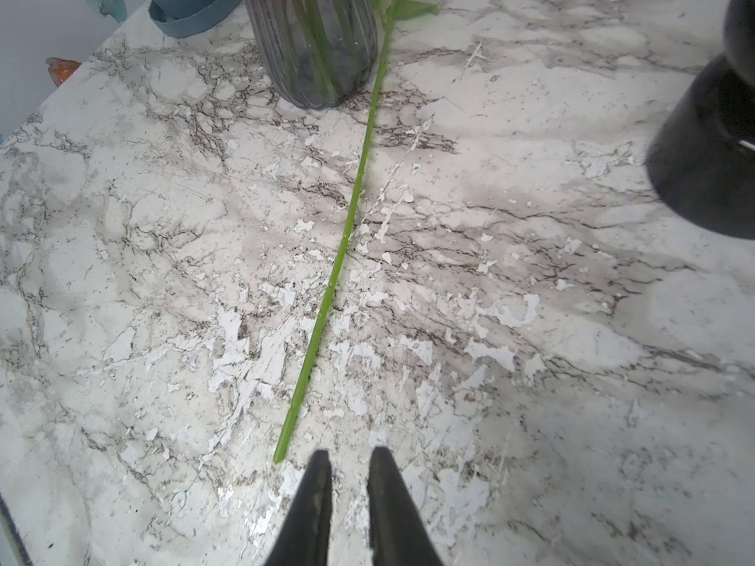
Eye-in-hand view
**Question:** pointing line of jaws within 2 cm of the loose stem near (x=346, y=236)
Answer yes or no.
**Answer:** yes

**Question:** sideways and vertical correction to aim the gripper at the black vase near (x=733, y=153)?
**Answer:** 18.3 cm to the right and 6.7 cm up.

**Question:** In the direction the gripper is pointing, how far off is the loose stem near (x=346, y=236)?
**Answer:** Estimated 15.9 cm.

**Question:** how far ahead of the gripper tips is the black vase near (x=733, y=153) along its axis
**Answer:** Approx. 10.4 cm.

